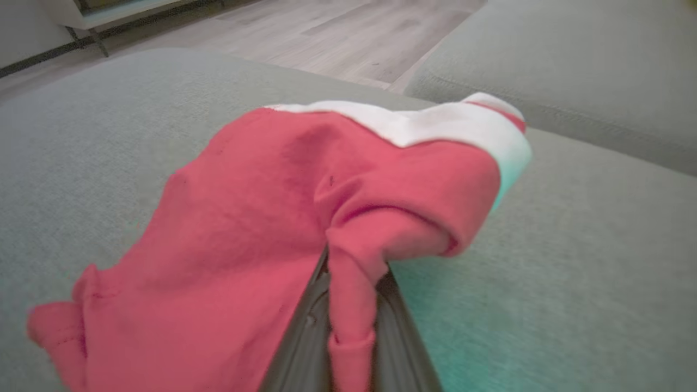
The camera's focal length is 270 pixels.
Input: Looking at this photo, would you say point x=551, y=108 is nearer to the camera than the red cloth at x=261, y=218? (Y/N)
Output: N
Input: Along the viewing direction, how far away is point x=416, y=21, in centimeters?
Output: 160.3 centimeters
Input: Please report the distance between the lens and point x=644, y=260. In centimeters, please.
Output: 13.6 centimeters
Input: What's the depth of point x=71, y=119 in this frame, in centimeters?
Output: 25.2 centimeters
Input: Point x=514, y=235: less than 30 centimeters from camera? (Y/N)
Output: Y
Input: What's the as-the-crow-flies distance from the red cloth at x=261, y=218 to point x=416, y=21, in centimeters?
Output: 196.4 centimeters
